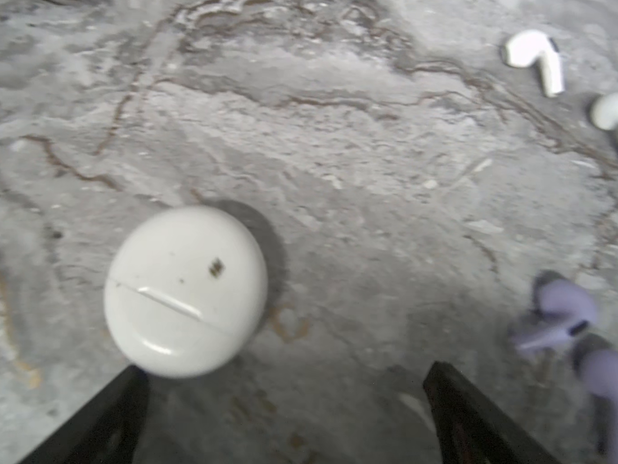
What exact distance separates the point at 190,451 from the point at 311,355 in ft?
0.152

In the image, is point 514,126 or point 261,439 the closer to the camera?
point 261,439

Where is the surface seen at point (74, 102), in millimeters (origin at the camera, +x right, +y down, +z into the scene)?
(-99, -51, 117)

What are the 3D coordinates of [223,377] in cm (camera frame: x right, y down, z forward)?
(-2.9, 4.5, 10.2)

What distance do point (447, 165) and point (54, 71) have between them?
175mm

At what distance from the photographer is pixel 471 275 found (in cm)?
12.2

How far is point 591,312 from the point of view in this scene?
0.364 feet

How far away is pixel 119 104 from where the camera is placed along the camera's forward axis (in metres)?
0.120

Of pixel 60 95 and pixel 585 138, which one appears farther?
pixel 585 138

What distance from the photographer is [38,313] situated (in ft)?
0.323

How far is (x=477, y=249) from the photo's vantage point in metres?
0.125

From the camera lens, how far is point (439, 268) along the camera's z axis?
0.397ft

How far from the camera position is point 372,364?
110 millimetres

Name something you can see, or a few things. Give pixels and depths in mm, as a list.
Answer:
- shut round white case (185, 291): 86 mm

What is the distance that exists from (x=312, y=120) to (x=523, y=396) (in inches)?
4.88

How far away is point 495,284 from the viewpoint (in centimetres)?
12.2

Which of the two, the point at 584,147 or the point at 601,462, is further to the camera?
the point at 584,147
